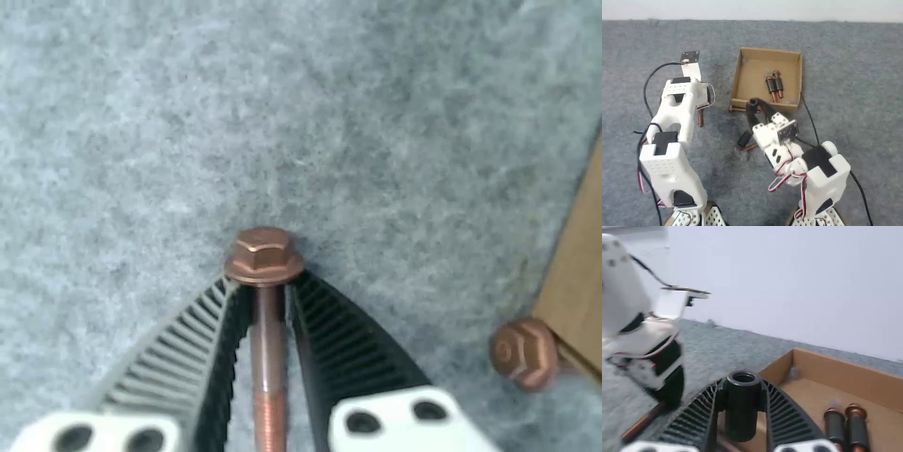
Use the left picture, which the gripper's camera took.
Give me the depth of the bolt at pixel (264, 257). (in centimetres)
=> ~10.5 centimetres
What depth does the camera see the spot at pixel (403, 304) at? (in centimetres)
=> ~11.8 centimetres
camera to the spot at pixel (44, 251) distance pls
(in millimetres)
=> ~116 millimetres
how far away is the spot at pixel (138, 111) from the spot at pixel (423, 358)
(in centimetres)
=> ~10.2 centimetres
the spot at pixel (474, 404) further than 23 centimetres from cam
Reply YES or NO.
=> NO
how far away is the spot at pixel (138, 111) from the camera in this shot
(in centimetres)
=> ~10.8 centimetres
